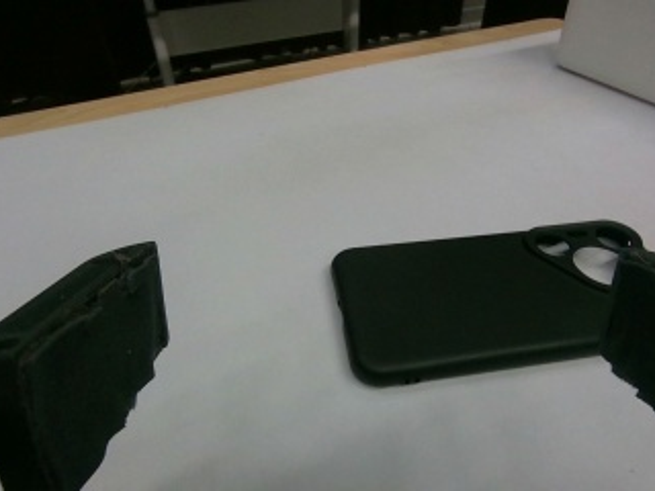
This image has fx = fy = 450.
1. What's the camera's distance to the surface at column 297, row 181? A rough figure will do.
12 inches.
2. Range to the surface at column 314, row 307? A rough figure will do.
8 inches.
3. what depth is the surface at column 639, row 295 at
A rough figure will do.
3 inches.
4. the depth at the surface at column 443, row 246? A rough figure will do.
9 inches.
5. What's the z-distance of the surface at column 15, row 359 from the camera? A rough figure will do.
2 inches.
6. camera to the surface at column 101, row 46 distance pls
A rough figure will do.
57 inches.
